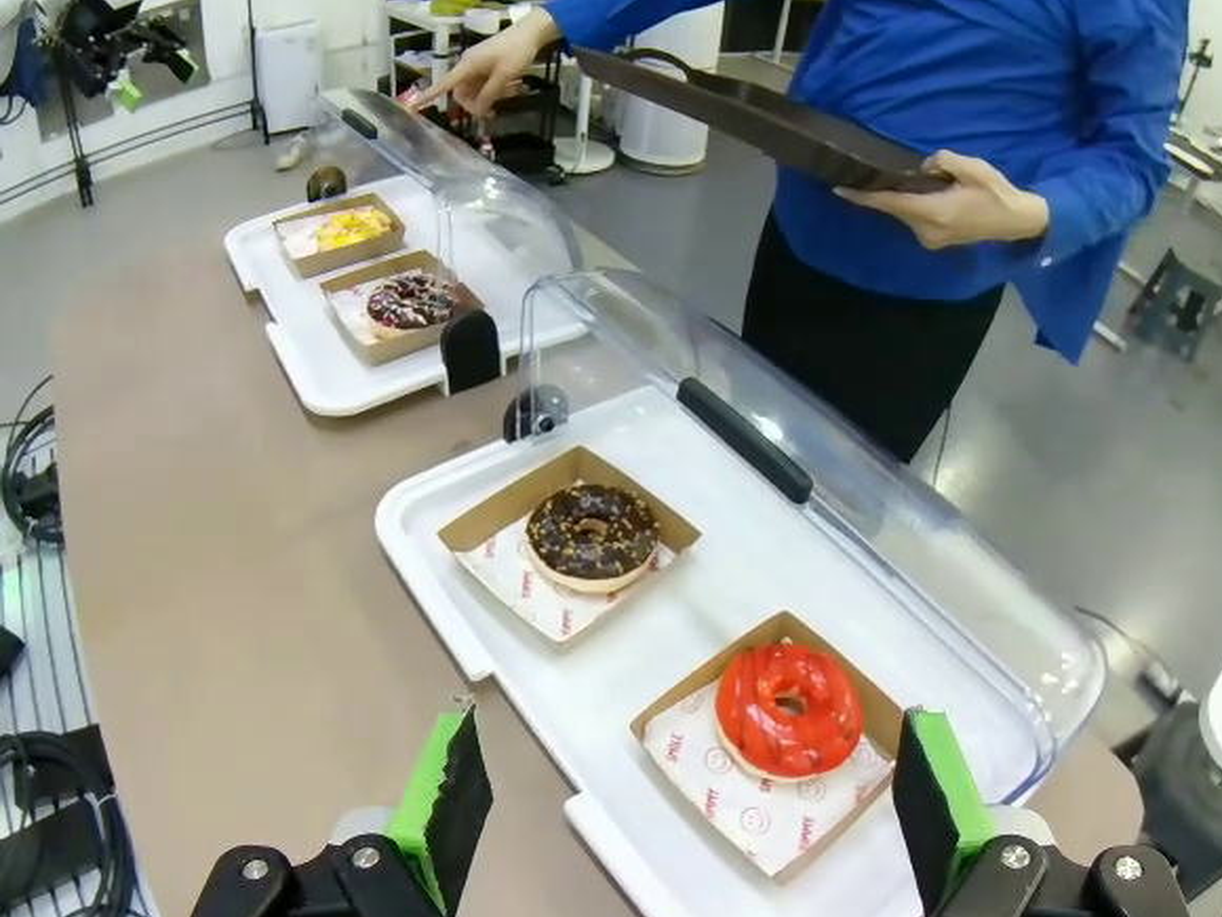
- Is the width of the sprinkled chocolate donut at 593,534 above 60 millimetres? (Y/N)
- Y
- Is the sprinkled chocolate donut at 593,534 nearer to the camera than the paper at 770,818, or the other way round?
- the paper
